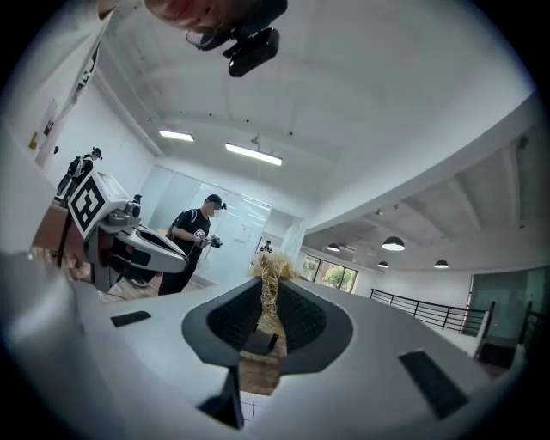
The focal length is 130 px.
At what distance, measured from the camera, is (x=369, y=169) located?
1464 mm

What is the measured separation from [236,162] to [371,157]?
11.216 ft

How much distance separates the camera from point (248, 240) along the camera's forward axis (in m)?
3.279

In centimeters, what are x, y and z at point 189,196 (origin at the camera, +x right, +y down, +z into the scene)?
(-236.5, -55.7, 335.8)

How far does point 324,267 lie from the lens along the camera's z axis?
6.092m

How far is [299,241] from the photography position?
3250 mm

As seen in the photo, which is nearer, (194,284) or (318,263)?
(194,284)

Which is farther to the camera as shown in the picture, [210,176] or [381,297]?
[381,297]

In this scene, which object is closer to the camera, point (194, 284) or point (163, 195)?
point (194, 284)

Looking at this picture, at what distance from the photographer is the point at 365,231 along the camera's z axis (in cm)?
504.5

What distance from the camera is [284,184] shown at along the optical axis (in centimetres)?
364.4

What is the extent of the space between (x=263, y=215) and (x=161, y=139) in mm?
4492

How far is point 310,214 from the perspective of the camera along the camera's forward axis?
136.18 inches

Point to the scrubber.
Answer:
[268,289]

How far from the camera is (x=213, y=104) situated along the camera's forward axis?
2353mm

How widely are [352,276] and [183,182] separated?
869.9 cm

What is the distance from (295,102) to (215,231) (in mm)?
3389

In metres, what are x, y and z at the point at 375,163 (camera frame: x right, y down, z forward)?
(1.330, -0.665, 1.332)
